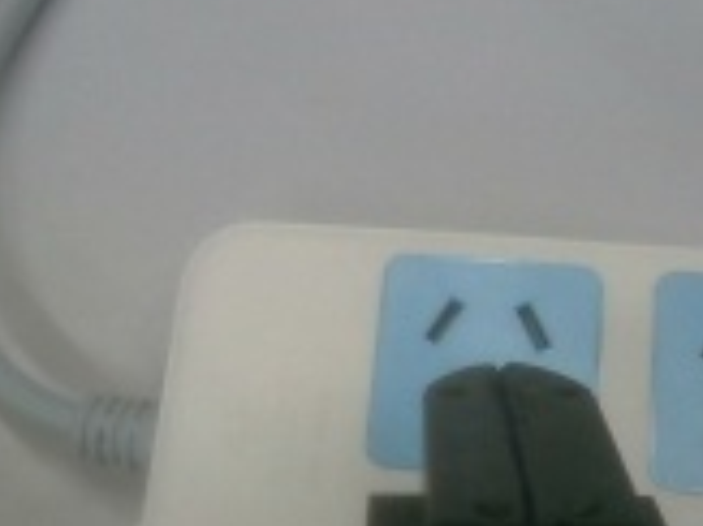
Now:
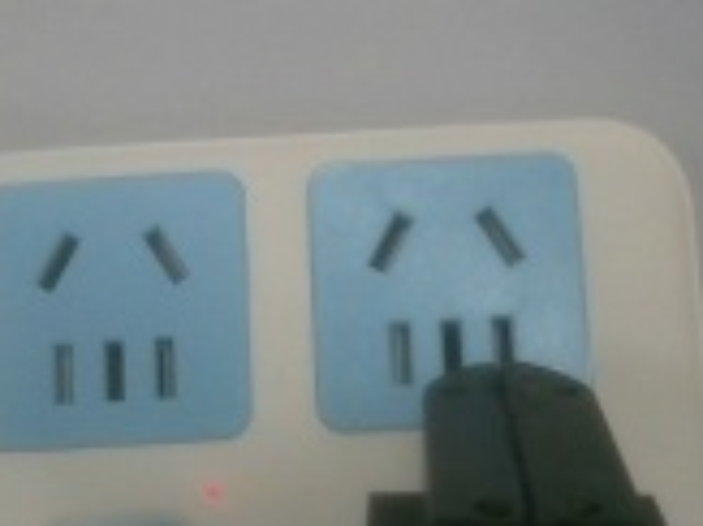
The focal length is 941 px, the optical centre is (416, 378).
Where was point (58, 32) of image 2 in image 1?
[626, 149]
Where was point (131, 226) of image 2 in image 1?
out of view
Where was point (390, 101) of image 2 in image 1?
out of view
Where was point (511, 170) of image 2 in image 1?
out of view
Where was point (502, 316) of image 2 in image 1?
out of view
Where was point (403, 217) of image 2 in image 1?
out of view
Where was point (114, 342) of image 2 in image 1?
out of view
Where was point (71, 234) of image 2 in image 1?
out of view
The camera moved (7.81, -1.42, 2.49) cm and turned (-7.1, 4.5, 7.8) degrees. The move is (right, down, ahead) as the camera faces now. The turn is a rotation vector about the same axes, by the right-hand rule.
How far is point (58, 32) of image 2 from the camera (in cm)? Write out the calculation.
In image 1: (626, 149)
Lens distortion: small
Without the rotation = (626, 149) rotated by (7.1, -4.5, -7.8) degrees = (515, 3)
Shift in x = 515 - 58 = 457 px
Pixels from centre = 515 - 416 = 99 px
Depth = (focal length · move right - pixels from centre · move ahead) / shift = (941 · 7.81 - 99 · 2.49) / 457 = (7349.21 - 246.51) / 457 = 7102.7 / 457 = 15.5 cm
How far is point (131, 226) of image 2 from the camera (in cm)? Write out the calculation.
In image 1: out of view, so can't triangulate
Estimated depth ≈ 12.0 cm
